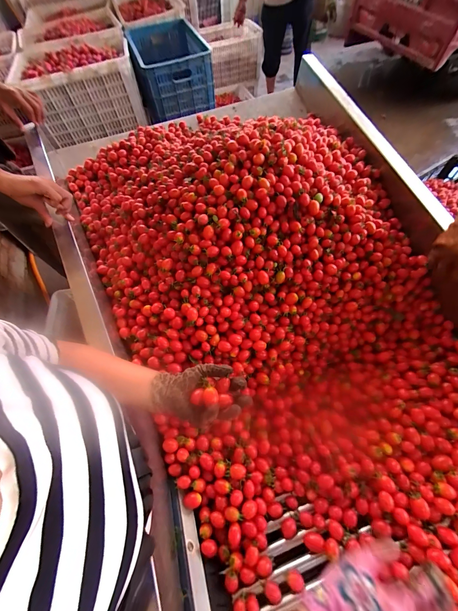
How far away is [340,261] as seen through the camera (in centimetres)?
61.6

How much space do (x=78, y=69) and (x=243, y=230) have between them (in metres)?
1.166

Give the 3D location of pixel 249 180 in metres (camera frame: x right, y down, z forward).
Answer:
(0.047, -0.292, 0.584)

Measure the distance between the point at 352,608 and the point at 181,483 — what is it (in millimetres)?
316

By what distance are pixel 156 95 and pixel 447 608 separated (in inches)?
65.63

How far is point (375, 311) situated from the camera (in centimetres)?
67.5

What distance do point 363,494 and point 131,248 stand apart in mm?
744

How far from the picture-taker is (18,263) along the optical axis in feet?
5.383

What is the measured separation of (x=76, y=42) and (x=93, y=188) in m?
0.904

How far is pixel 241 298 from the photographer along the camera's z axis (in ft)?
1.976

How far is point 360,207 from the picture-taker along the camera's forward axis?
0.629 meters

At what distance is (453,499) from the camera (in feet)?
1.406

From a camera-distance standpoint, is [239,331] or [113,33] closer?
[239,331]

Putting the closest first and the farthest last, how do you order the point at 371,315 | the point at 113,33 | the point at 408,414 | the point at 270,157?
the point at 408,414, the point at 270,157, the point at 371,315, the point at 113,33

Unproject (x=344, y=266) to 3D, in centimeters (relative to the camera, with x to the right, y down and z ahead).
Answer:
(29.7, -10.1, 64.4)

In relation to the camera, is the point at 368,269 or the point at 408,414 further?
the point at 368,269

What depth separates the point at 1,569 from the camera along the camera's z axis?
0.459ft

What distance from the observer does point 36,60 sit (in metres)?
1.133

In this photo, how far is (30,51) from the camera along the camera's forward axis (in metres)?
1.164

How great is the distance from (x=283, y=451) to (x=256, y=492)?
0.093 meters

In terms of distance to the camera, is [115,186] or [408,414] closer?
[408,414]

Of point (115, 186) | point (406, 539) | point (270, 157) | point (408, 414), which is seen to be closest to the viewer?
point (406, 539)

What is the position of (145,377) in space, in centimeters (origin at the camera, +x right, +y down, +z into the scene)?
(-14.0, 12.2, 42.0)
